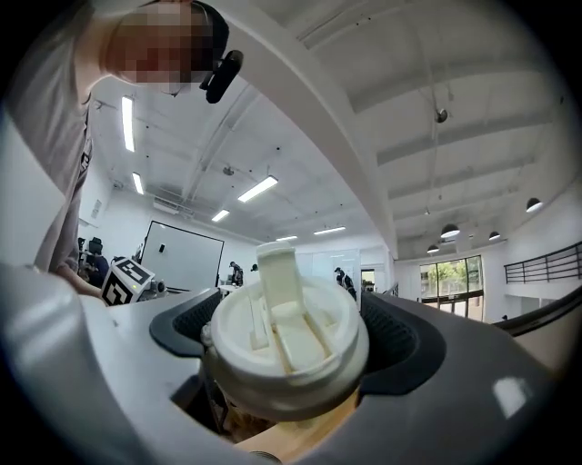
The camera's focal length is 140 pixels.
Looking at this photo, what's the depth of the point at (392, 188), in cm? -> 341.9 centimetres
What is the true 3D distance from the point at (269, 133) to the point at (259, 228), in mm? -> 4931 millimetres
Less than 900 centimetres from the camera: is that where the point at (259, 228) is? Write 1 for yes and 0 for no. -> 1
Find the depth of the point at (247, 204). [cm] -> 511.4 centimetres
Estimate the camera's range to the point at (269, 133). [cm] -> 232.7 centimetres
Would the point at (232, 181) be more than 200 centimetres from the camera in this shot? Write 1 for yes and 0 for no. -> 1
